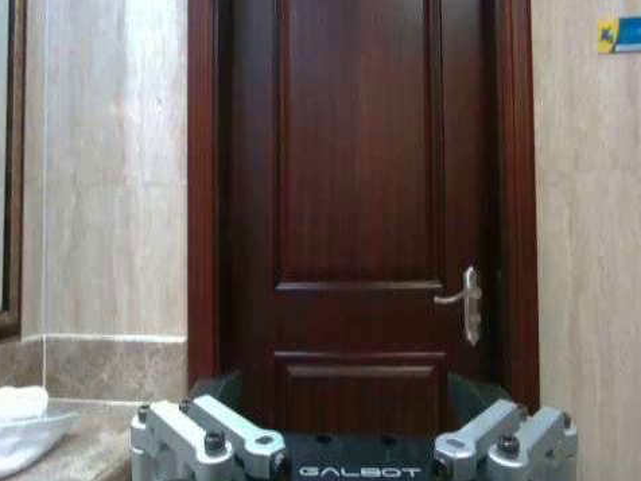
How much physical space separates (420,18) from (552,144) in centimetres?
41.4

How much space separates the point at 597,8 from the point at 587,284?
1.577 ft

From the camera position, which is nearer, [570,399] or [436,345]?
[570,399]

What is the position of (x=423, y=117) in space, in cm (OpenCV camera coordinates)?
(26.8, -24.0, 114.3)

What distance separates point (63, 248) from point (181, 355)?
375mm

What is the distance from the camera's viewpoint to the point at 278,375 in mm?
1152

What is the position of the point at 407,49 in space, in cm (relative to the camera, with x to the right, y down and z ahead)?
(22.8, -37.8, 115.3)

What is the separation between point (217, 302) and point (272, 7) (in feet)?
2.004

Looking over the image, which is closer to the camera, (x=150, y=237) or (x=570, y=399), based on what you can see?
(x=570, y=399)

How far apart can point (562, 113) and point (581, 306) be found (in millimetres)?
334

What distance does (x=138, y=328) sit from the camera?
109.0 centimetres

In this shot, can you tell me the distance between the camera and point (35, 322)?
1085 mm

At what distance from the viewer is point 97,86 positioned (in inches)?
44.63

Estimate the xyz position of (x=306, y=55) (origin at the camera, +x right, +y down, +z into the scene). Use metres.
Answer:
(-0.039, -0.370, 1.174)

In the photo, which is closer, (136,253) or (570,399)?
(570,399)

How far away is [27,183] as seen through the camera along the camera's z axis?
1083mm

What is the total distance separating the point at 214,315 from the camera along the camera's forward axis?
106.4 centimetres

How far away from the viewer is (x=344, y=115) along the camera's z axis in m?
1.161

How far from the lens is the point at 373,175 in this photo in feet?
3.770

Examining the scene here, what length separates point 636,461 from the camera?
96.5cm

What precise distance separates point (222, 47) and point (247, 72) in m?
0.085
